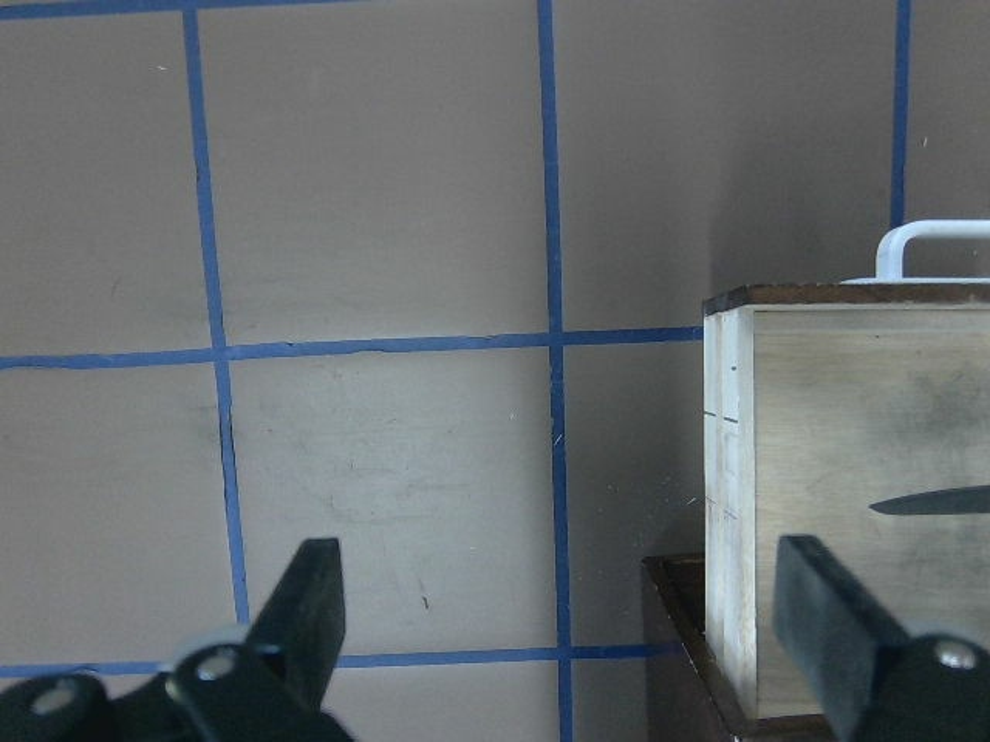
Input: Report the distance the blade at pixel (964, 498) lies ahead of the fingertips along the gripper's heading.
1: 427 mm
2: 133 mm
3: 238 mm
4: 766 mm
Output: 3: 238 mm
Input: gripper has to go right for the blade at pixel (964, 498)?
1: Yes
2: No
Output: 1: Yes
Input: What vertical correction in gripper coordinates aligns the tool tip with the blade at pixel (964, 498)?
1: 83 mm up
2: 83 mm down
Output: 2: 83 mm down
